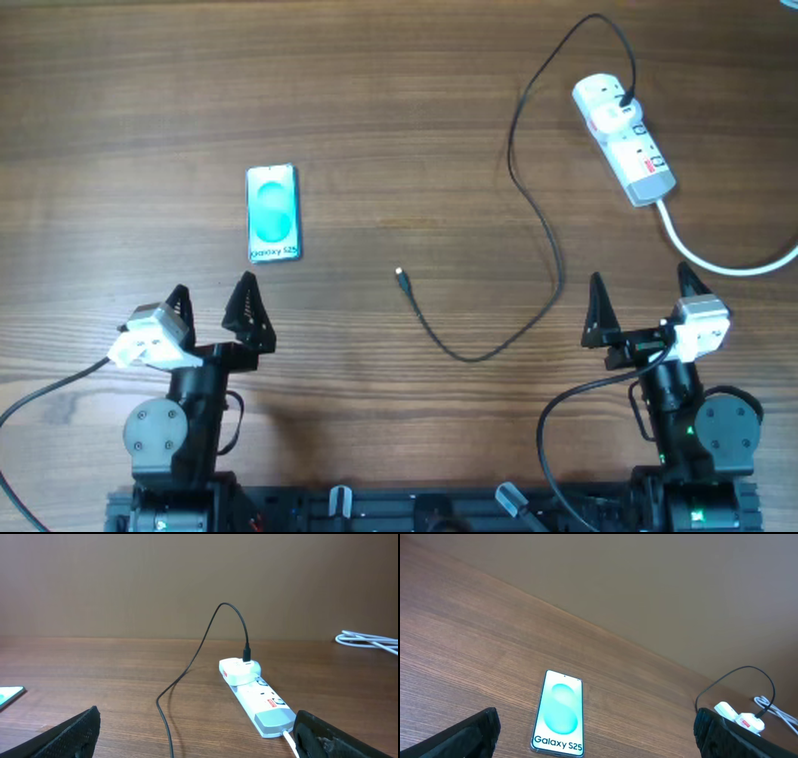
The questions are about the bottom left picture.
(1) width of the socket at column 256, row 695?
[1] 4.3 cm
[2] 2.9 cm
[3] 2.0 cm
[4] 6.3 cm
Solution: [4]
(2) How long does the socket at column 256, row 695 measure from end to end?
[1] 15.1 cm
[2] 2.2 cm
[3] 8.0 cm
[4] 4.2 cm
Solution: [1]
